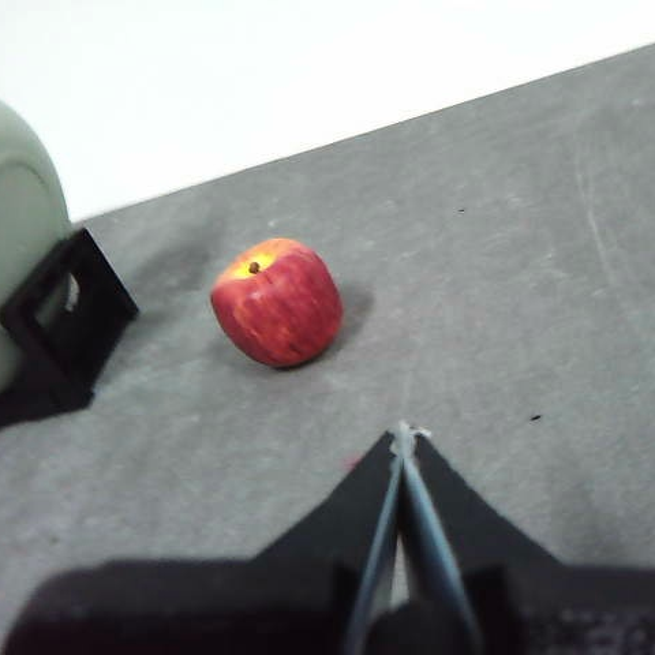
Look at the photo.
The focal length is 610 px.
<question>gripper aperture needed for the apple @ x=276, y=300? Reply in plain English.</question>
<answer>6.8 cm, roughly.</answer>
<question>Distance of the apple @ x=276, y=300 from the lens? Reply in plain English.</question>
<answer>Around 34.0 cm.</answer>
